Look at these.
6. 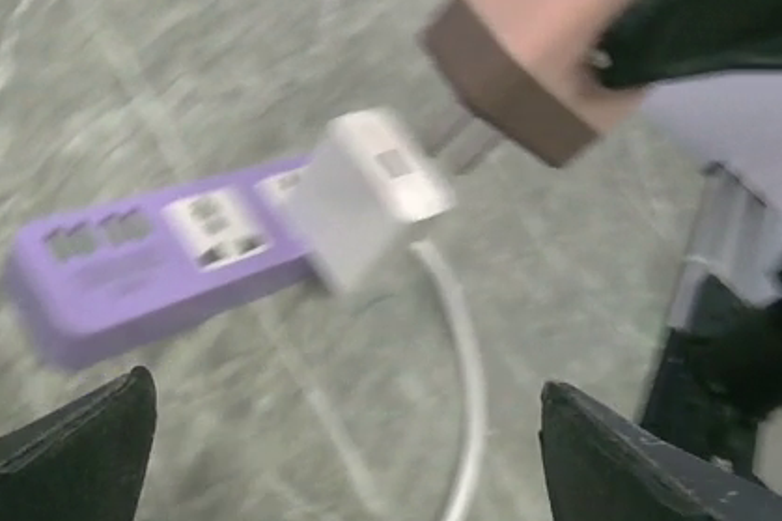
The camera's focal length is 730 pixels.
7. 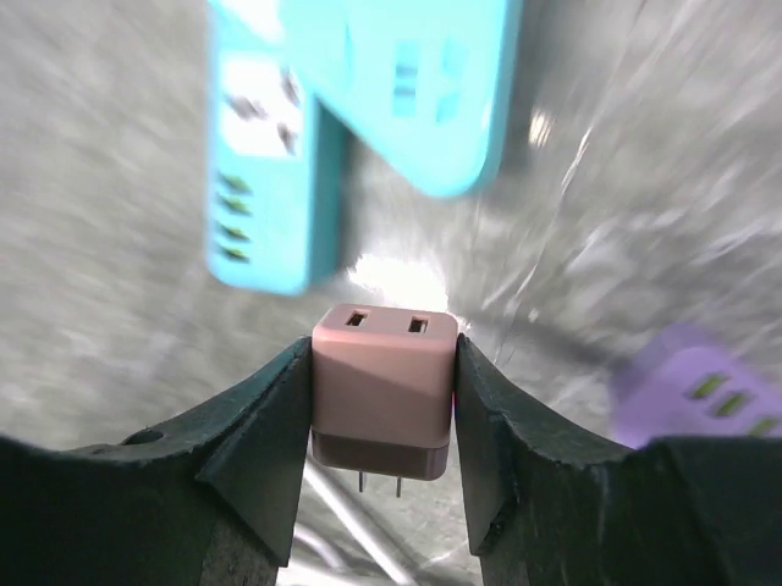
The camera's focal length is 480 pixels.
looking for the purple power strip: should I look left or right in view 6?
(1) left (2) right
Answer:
1
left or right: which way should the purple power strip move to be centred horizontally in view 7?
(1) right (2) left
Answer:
2
